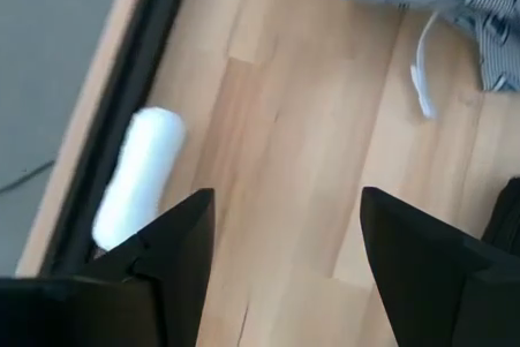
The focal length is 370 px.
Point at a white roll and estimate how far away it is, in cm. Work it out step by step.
Position in the image: (157, 131)
Opposite edges: (114, 171), (163, 189)
Apparent size = √((163 - 114)² + (189 - 171)²) = 52 px
Physical size ≈ 2.7 cm
Distance = focal length · physical size / apparent size = 370 · 2.7 / 52 = 19.2 cm
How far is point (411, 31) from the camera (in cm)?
21.7
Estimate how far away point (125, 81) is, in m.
0.204
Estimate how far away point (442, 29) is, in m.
0.216
